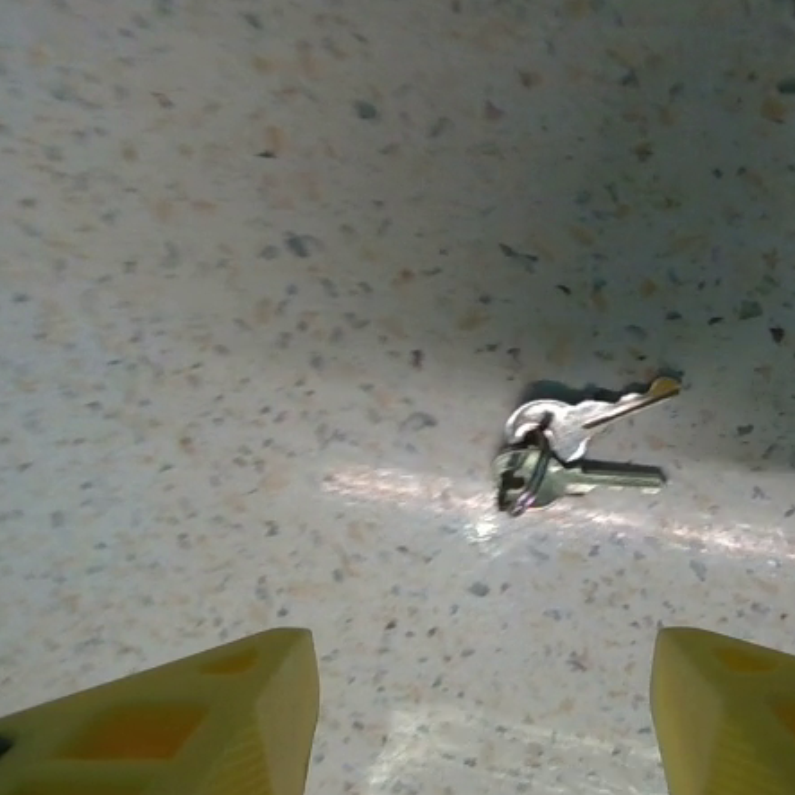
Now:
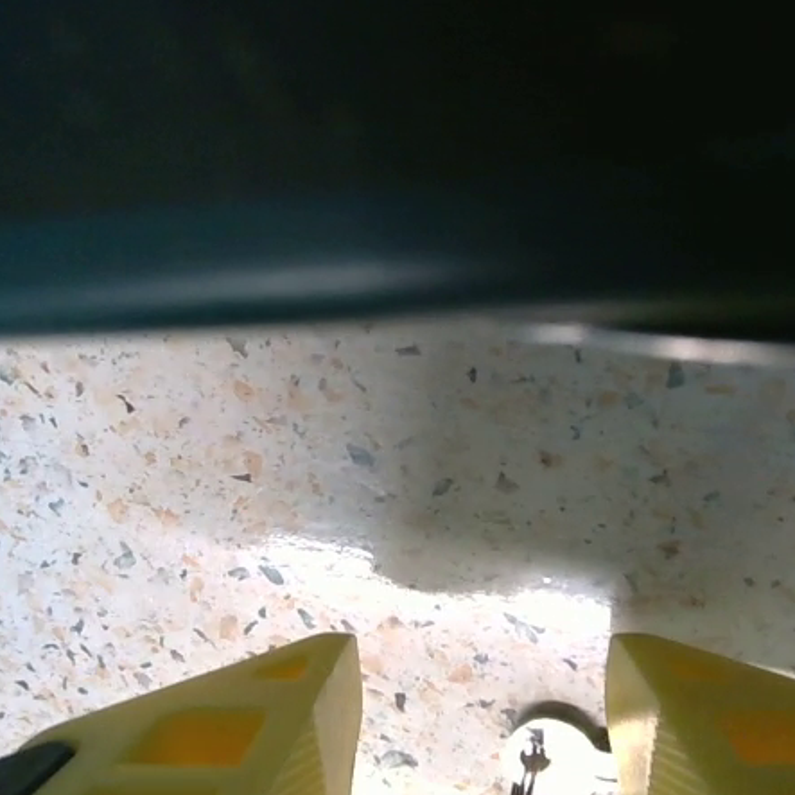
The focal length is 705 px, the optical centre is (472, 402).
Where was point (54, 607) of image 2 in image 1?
[115, 321]
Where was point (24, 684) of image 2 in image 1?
[95, 406]
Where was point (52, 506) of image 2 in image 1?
[107, 218]
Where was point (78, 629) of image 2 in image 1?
[136, 339]
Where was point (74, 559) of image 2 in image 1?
[129, 268]
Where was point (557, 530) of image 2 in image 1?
[542, 151]
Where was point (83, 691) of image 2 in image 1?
[145, 404]
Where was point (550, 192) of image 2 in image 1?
out of view
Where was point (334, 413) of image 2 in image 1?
[340, 70]
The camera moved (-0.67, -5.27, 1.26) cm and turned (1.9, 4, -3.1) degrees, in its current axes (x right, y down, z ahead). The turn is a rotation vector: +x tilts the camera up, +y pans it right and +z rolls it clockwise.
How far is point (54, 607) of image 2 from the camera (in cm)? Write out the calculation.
Match in image 1: (115, 321)
Lens distortion: small
Without the rotation = (115, 321) rotated by (-1.9, -4, 3.1) degrees = (57, 321)
Shift in y = 321 − 607 = -286 px
Pixels from centre = 321 − 402 = -81 px
Depth = (focal length × move down − pixels from centre × move ahead) ÷ shift = (705 × (-5.27) − (-81) × 1.26) ÷ (-286) = (-3715.35 − (-102.06)) ÷ (-286) = -3613.29 ÷ (-286) = 12.6 cm
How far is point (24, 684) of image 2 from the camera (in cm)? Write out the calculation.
Match in image 1: (95, 406)
Lens distortion: small
Without the rotation = (95, 406) rotated by (-1.9, -4, 3.1) degrees = (29, 407)
Shift in y = 407 − 684 = -277 px
Pixels from centre = 407 − 402 = 5 px
Depth = (focal length × move down − pixels from centre × move ahead) ÷ shift = (705 × (-5.27) − 5 × 1.26) ÷ (-277) = (-3715.35 − 6.3) ÷ (-277) = -3721.65 ÷ (-277) = 13.4 cm
